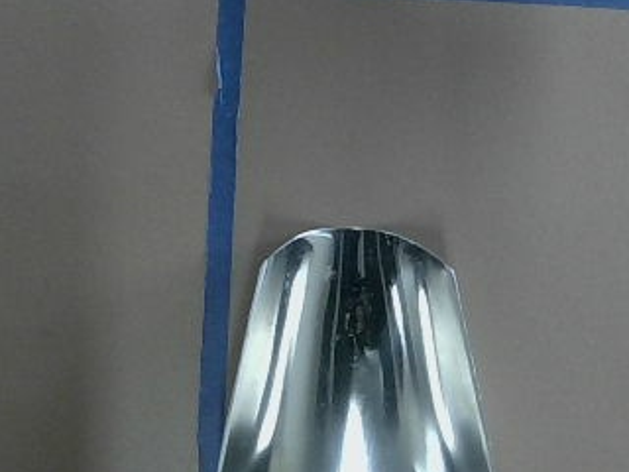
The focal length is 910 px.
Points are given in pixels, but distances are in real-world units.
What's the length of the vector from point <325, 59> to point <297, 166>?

Just about 42 mm.

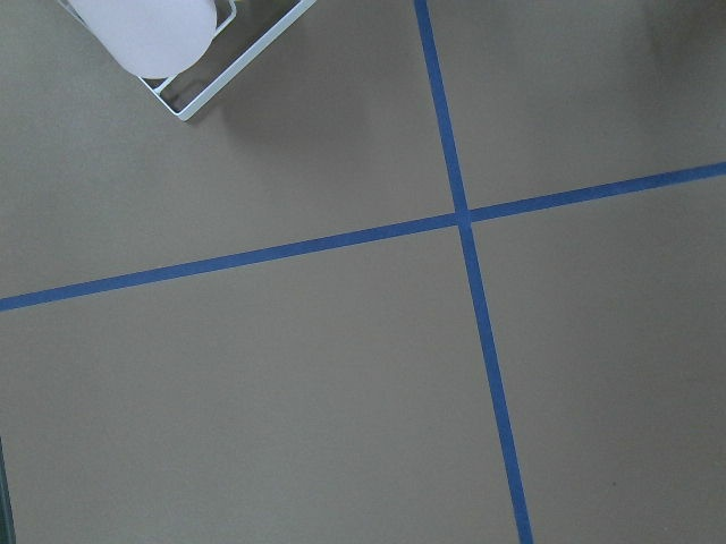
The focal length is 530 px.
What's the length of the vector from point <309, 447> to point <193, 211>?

Just about 208 mm.

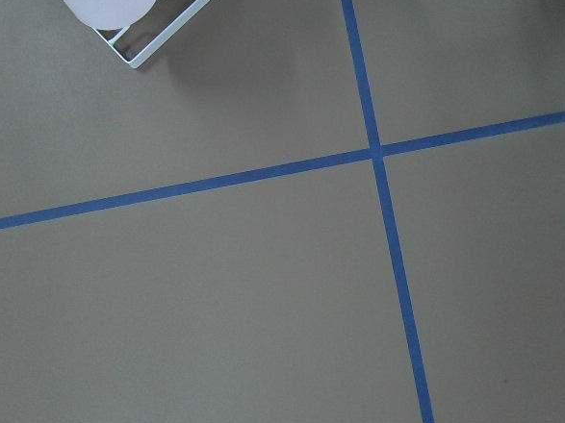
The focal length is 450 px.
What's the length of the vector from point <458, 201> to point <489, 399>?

Just about 176 mm.

